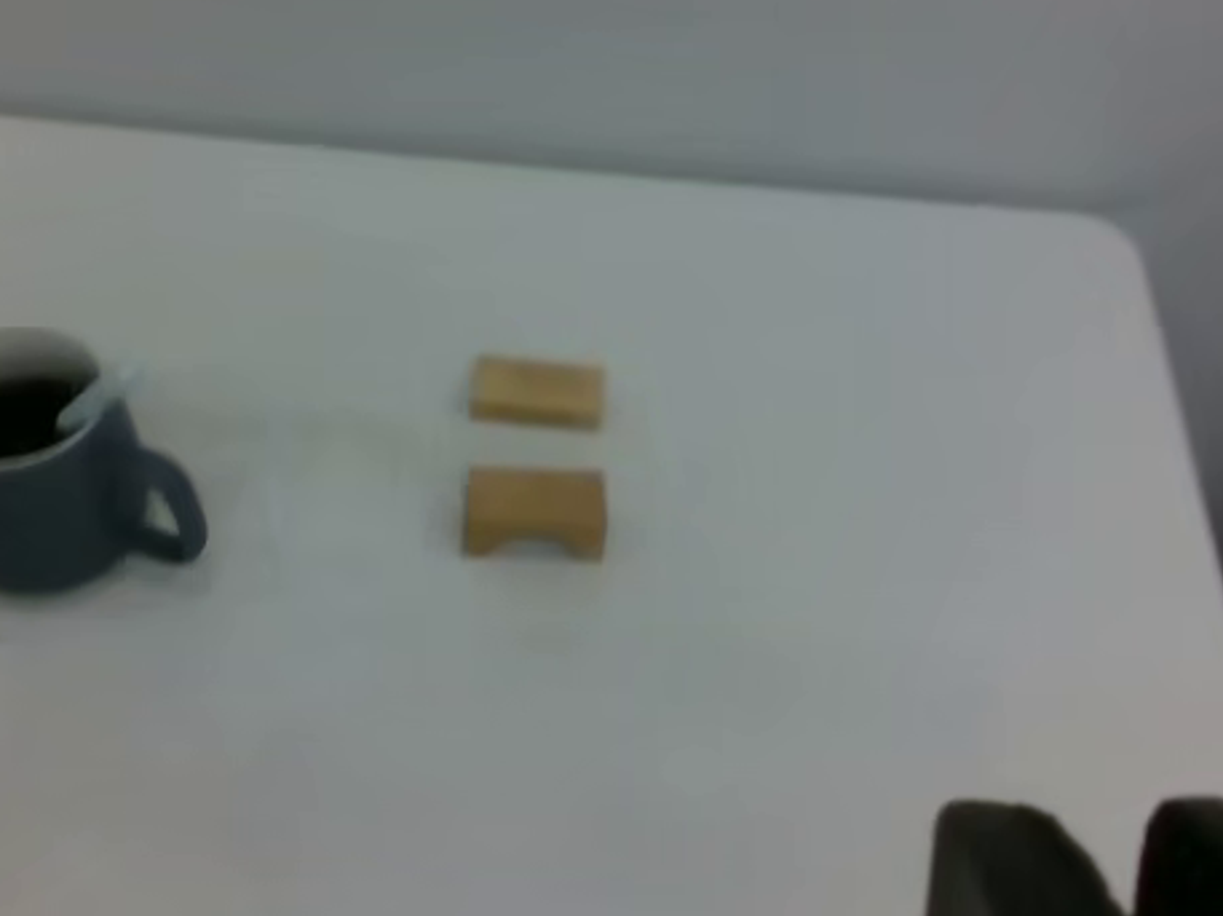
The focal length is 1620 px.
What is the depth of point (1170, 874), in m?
0.123
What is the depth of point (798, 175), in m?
0.867
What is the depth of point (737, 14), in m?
0.792
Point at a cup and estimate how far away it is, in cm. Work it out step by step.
Location: (30, 507)
Endpoints: (18, 329), (74, 586)
Span in pixels = √((74 − 18)² + (586 − 329)²) = 263 px
True span ≈ 10.8 cm
Depth = focal length × true span ÷ span in pixels = 1620 × 10.8 ÷ 263 = 66.5 cm
